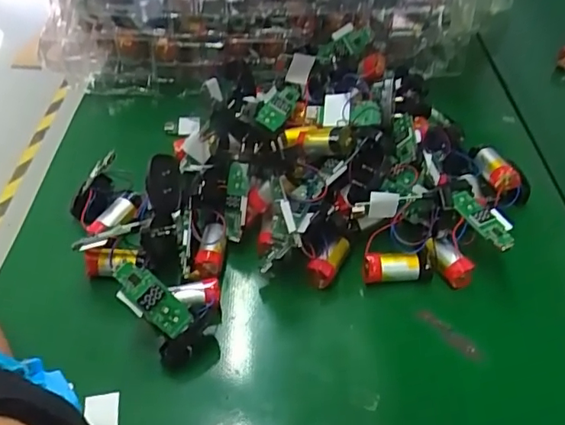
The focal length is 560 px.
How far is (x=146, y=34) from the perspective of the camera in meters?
0.403

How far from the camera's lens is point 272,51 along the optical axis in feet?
1.428

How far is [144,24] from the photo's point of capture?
0.413 m

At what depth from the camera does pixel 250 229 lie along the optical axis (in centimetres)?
33.5

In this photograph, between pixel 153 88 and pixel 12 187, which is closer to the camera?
pixel 153 88

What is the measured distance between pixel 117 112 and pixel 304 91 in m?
0.168

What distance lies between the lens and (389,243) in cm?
30.7

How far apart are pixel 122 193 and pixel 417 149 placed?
17.9cm

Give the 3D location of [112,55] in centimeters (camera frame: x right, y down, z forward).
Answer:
(-13.2, -12.2, 43.7)

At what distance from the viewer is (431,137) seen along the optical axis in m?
0.357

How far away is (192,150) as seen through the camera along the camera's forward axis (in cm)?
36.8

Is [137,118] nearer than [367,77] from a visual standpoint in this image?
No

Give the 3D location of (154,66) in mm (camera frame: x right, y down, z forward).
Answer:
(-100, -114, 440)

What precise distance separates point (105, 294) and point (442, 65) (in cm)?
30.5

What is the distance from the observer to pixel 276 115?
0.334 metres

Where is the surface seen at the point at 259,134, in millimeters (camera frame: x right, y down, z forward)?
(-13, -45, 323)

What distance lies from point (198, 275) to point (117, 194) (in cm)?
7.8

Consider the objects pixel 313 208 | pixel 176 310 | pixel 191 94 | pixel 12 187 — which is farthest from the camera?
pixel 12 187

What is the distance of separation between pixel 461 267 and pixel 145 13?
280mm

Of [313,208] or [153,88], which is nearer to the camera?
[313,208]

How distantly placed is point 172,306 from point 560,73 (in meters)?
0.403

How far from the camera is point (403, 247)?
305 millimetres

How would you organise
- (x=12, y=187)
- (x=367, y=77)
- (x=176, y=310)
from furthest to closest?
(x=12, y=187)
(x=367, y=77)
(x=176, y=310)
